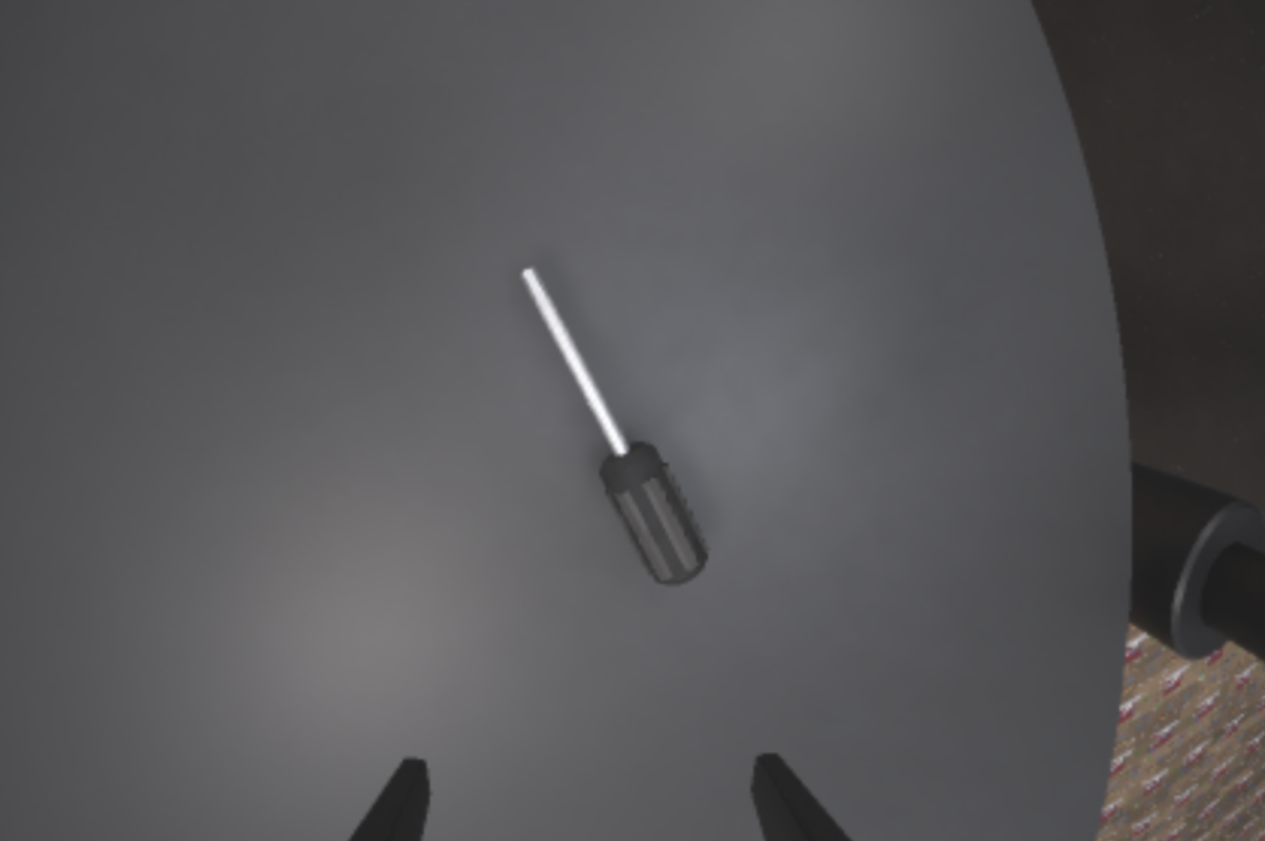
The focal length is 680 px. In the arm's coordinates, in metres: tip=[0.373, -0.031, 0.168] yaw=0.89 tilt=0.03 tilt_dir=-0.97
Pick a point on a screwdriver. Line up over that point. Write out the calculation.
Screwdriver: at (634, 473)
Going straight down, the gripper lands at: (584, 596)
Offset right in the picture ≈ 0.015 m
Offset up in the picture ≈ 0.052 m
Picture right, in the arm's axes = (cos(yaw), sin(yaw)) = (cos(0.89), sin(0.89)) = (0.629, 0.777)
Picture up, in the arm's axes = (-sin(yaw), cos(yaw)) = (-0.777, 0.629)
Move = offset right × picture right + offset up × picture up = 0.015 × (0.629, 0.777) + 0.052 × (-0.777, 0.629) = (-0.031, 0.044) m
Target = tip + move = (0.373, -0.031) + (-0.031, 0.044) = (0.342, 0.013) m
Distance to move = √((-0.031)² + 0.044²) = 0.054 m
Lined up already (within 0.02 m)? 0.054 ≥ 0.02, so no
